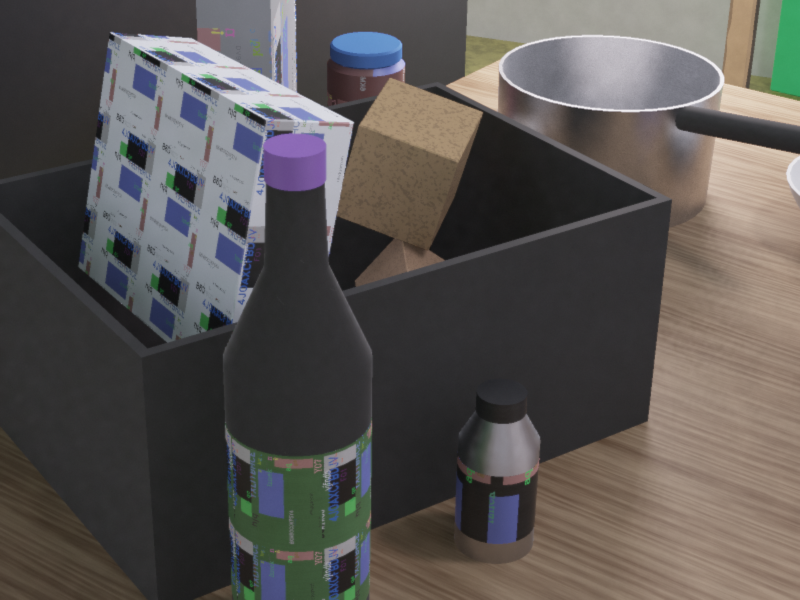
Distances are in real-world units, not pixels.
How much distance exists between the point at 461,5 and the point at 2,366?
3.251ft

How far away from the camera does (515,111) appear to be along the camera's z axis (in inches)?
53.77

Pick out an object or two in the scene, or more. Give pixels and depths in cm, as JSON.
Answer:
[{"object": "bottle", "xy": [497, 476], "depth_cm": 92.0}]

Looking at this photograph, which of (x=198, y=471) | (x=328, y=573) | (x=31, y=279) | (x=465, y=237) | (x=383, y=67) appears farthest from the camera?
(x=383, y=67)

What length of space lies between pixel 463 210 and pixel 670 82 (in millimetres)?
363

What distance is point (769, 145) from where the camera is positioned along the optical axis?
48.92 inches

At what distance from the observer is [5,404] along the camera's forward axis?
3.450 feet

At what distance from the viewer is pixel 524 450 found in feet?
3.015

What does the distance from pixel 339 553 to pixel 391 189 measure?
0.316 meters

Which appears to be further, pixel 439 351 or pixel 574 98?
pixel 574 98

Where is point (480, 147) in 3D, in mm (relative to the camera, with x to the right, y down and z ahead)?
(60, -114, 1168)

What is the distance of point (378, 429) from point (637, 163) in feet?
1.591

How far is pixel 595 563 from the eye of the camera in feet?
3.123

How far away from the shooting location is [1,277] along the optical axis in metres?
0.988

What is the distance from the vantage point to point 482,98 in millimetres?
1657

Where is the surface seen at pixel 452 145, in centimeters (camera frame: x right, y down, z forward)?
(3.5, -10.3, 104.4)

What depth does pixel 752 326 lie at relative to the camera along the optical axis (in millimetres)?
1222

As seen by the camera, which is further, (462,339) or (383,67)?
(383,67)
